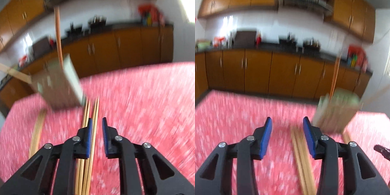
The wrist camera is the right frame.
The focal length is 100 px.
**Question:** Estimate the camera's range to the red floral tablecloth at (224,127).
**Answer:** 24.2 cm

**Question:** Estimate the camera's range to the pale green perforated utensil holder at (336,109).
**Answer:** 24.5 cm

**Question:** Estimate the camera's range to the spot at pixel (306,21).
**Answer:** 138.2 cm

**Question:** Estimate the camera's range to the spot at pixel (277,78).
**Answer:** 134.2 cm

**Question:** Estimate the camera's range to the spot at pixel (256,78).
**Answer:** 130.2 cm

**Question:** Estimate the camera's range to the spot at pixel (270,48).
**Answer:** 127.5 cm

